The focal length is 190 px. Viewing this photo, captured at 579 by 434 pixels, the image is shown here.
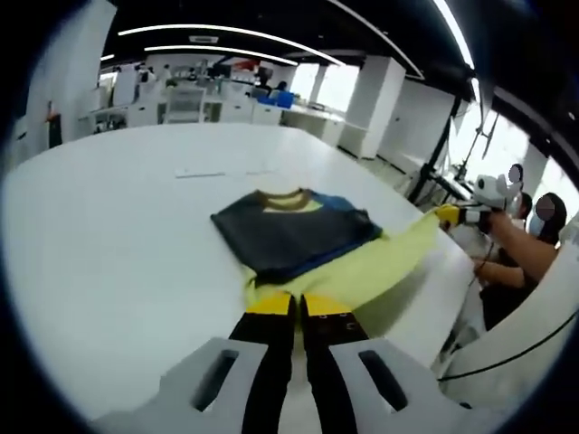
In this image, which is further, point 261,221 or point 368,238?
point 368,238

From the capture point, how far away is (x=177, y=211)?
30.4cm

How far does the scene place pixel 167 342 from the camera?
137mm

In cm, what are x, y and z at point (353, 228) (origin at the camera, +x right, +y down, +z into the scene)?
(11.7, 3.1, 38.9)

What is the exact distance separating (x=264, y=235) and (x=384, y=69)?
4525 millimetres

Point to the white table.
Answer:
(99,244)

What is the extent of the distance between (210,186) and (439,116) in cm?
495.1

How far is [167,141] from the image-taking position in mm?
545

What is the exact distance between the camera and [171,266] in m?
0.216

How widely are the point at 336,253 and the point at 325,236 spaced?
4.1 cm

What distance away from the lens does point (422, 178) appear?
73.9cm

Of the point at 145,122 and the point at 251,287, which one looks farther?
the point at 145,122

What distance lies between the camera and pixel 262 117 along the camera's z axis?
86.54 inches

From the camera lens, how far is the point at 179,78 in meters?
3.930

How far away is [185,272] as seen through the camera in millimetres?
218

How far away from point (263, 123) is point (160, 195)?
2242 millimetres

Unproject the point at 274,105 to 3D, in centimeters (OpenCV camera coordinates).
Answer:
(-31.8, -150.8, 237.3)

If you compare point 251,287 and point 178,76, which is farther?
point 178,76
